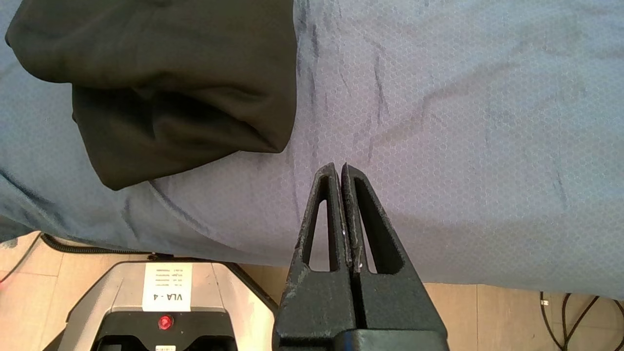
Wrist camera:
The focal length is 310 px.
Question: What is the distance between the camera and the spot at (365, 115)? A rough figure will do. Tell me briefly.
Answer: About 35 cm from the camera.

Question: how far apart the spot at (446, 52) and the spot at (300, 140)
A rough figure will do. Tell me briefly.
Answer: 20 cm or so.

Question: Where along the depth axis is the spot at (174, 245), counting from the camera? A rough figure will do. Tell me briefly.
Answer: Roughly 35 cm.

